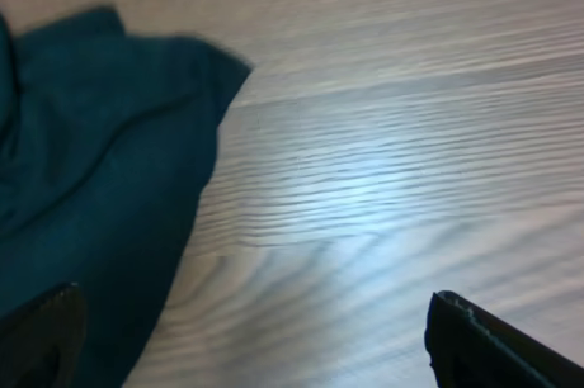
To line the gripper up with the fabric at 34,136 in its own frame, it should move 13cm left and 2cm down.
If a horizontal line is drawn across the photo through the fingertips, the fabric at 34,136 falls above it.
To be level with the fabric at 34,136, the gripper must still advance 15cm.
